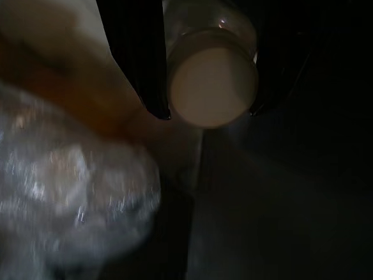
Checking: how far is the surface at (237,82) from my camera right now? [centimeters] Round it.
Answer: About 9 cm.
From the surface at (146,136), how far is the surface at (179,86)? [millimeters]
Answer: About 811 mm.
